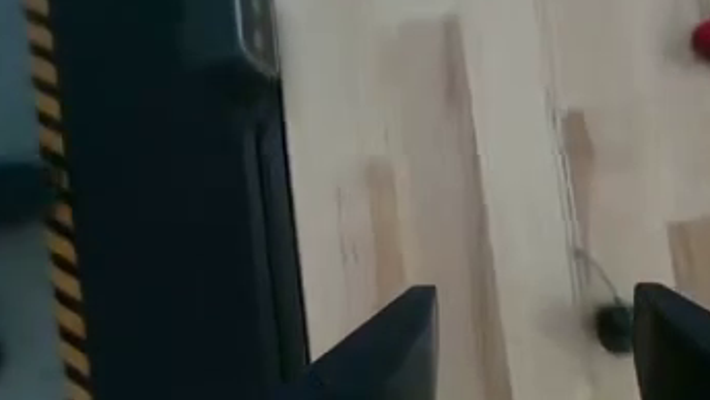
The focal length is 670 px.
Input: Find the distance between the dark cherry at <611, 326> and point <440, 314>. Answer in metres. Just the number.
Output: 0.083
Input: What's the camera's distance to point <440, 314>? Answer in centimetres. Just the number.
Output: 32.0
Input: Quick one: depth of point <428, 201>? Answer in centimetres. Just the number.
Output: 32.7
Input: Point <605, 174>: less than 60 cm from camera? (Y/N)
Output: Y.
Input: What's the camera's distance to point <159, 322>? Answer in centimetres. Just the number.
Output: 34.8
